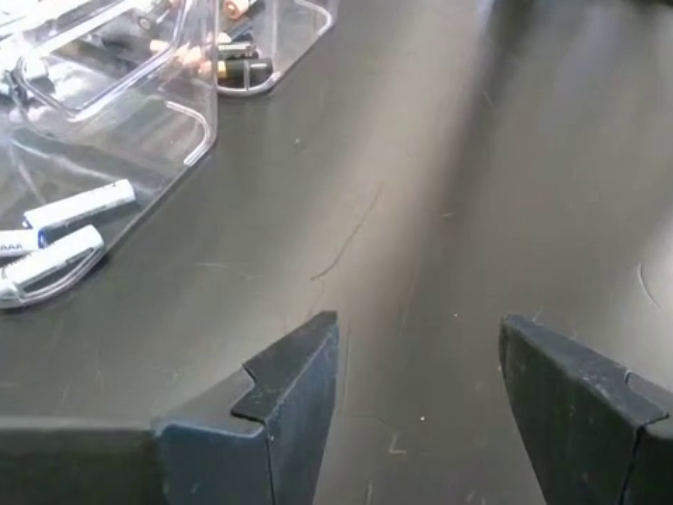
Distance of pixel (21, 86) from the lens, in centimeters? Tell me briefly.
The estimated depth of pixel (21, 86) from the camera is 28.0 cm.
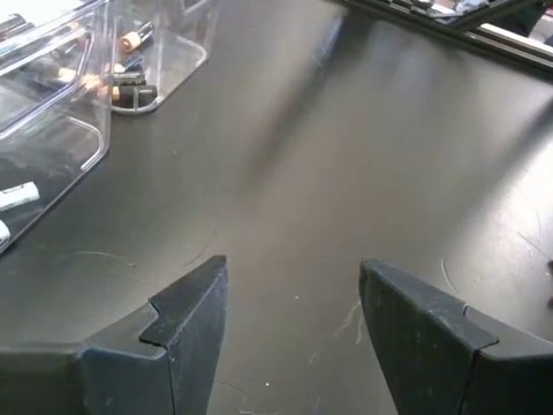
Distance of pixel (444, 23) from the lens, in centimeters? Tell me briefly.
The estimated depth of pixel (444, 23) from the camera is 60.9 cm.
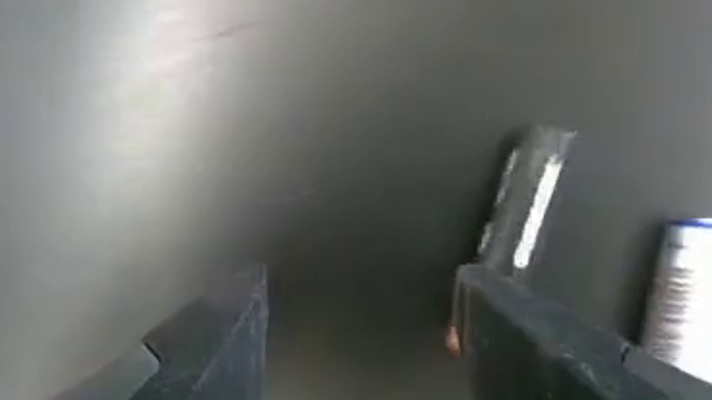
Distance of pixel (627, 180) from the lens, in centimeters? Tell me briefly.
The estimated depth of pixel (627, 180) from the camera is 12.8 cm.
